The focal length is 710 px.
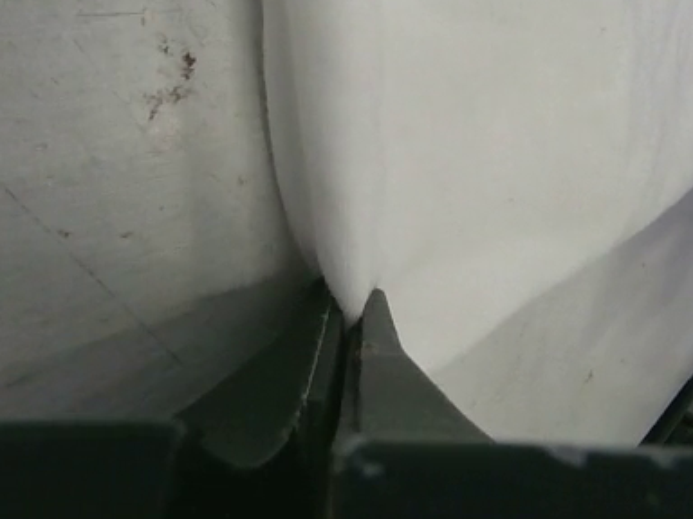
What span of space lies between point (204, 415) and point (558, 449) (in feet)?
0.183

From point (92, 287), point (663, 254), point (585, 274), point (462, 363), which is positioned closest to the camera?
point (92, 287)

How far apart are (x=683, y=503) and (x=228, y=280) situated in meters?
0.105

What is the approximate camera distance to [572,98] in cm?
21.2

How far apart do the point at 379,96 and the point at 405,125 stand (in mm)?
14

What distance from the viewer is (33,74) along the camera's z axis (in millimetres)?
92

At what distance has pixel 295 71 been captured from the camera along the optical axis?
121mm

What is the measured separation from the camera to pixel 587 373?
31.8 centimetres

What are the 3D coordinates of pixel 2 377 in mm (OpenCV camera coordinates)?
(-48, 17, 102)

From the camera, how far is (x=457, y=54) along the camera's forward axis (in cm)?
15.8

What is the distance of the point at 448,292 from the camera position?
7.35 inches

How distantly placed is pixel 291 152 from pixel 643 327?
0.296 m

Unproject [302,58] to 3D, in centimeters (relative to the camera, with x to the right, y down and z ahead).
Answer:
(-0.8, -3.4, 12.0)

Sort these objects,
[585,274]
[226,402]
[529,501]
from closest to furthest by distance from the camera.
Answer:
[529,501], [226,402], [585,274]

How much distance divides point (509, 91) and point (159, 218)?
0.346ft

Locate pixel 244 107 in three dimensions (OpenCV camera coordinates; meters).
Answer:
(-0.017, -0.026, 0.120)

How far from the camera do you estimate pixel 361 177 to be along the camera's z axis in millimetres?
137

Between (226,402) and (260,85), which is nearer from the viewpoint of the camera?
(226,402)

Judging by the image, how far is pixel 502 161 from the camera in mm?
189

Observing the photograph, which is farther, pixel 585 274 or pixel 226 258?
pixel 585 274

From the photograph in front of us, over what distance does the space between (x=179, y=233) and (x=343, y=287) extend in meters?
0.035

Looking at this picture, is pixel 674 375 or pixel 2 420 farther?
pixel 674 375

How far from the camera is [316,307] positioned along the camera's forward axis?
12.8 cm
